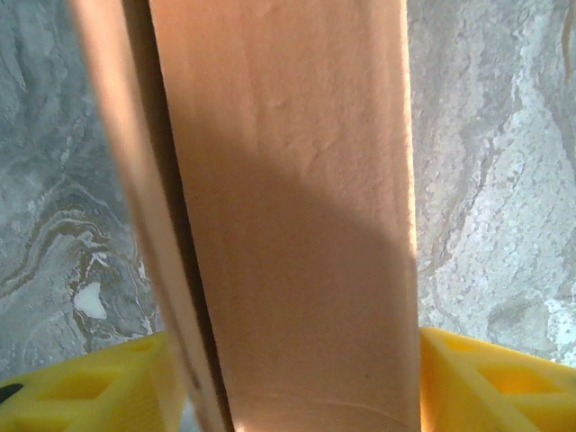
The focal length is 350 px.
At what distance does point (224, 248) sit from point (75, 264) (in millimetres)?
154

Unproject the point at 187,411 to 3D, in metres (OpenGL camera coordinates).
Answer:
(-0.060, -0.112, -0.201)

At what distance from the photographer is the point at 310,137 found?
0.201 feet

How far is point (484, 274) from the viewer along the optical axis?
164mm

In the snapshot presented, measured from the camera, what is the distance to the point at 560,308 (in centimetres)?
16.5

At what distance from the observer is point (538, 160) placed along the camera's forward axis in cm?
14.9

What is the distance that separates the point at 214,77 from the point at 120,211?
0.447 ft

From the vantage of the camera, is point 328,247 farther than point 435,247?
No

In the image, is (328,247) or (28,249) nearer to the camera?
(328,247)

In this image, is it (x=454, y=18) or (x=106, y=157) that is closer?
(x=454, y=18)

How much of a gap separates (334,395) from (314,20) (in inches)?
2.81

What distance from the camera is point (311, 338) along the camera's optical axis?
0.071 meters

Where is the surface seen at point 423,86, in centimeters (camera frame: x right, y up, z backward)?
(5.5, 5.4, -14.6)

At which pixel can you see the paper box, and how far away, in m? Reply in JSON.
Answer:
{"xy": [288, 225], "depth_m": 0.066}

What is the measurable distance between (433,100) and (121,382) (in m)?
0.146

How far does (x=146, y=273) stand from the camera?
0.594ft

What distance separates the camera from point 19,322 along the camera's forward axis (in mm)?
196

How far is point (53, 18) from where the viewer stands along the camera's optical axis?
0.153 metres
